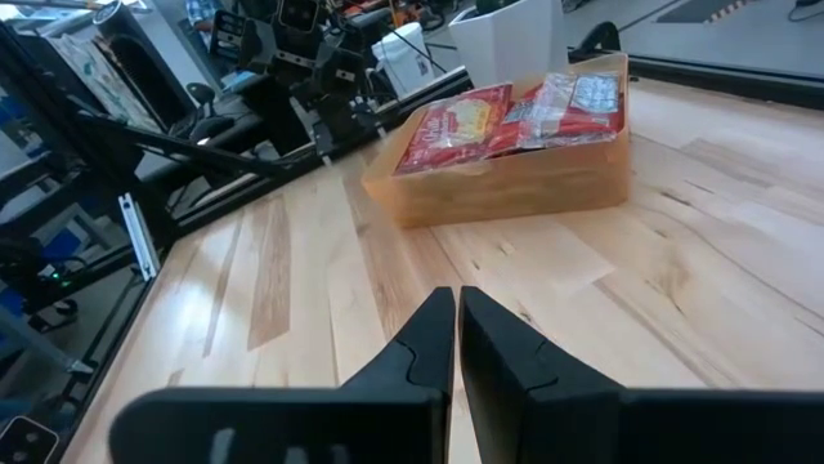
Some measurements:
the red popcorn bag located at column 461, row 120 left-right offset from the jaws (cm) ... 3.9 to the right
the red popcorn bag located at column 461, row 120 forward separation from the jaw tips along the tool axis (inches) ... 13.7
